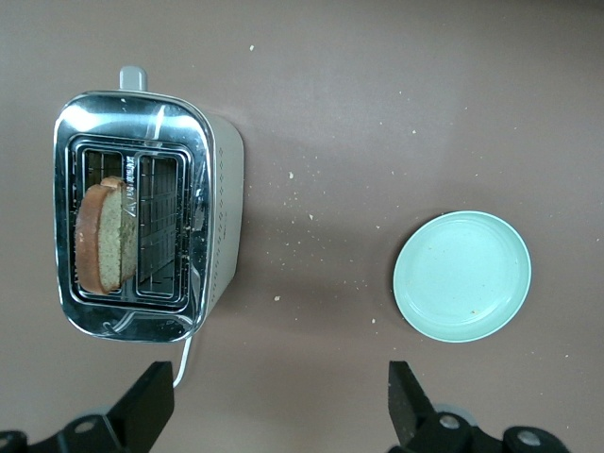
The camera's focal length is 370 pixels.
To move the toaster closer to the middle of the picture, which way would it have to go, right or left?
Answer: right
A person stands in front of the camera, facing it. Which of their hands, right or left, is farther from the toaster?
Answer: left
